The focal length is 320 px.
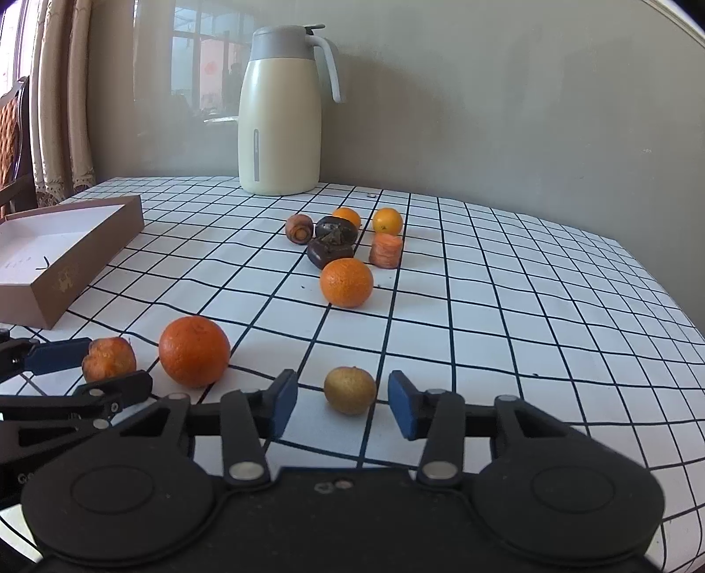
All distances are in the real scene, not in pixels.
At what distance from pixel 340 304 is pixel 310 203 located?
0.860 ft

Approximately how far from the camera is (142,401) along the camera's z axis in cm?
14.8

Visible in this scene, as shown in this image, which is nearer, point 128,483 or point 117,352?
point 128,483

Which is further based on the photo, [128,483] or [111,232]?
[111,232]

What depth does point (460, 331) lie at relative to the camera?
237 mm

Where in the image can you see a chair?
[14,132]

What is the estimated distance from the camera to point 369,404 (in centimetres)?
16.6

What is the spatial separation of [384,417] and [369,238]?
0.237 m

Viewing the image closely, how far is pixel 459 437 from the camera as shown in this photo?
0.223 ft

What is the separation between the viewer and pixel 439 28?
15.38 inches

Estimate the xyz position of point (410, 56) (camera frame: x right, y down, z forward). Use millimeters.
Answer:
(108, -405, 431)

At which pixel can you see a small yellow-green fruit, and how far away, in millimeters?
[350,390], 162 millimeters

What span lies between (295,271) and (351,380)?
0.156 metres

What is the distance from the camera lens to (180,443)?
0.065m

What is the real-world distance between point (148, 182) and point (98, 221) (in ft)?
0.895

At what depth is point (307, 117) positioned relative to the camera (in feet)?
1.413

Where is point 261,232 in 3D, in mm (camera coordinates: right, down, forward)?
(-97, -76, 365)

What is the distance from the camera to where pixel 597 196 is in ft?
1.520
